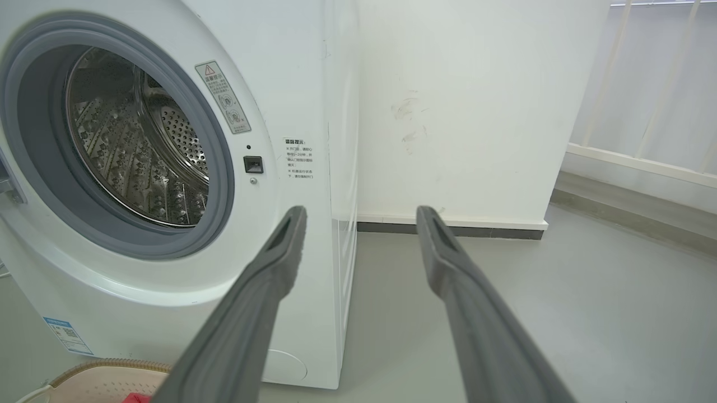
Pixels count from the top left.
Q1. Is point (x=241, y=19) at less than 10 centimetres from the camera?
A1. No.

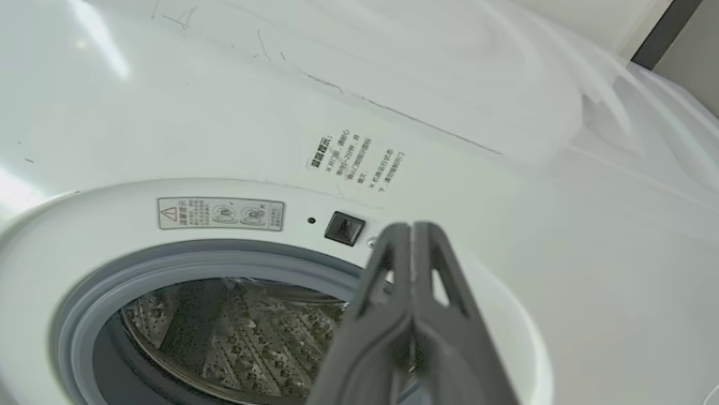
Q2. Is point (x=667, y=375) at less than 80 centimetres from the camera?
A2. Yes.

